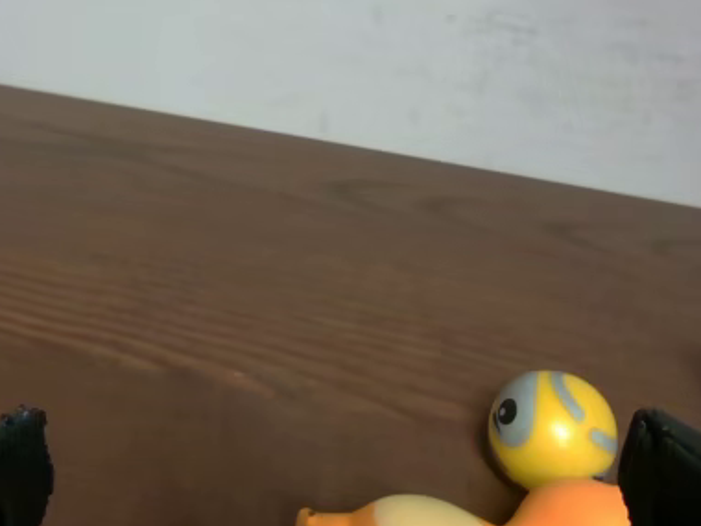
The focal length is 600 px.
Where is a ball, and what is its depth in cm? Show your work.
Pixel: (550, 421)
Endpoints: (490, 437), (614, 416)
Apparent span = √((614 - 490)² + (437 - 416)²) = 126 px
Real span ≈ 5.6 cm
Distance = focal length × real span / apparent span = 600 × 5.6 / 126 = 26.7 cm
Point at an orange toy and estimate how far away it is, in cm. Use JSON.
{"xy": [570, 525], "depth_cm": 21.3}
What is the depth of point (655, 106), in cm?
55.8
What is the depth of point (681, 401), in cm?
36.1
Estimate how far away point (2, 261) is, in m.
0.392
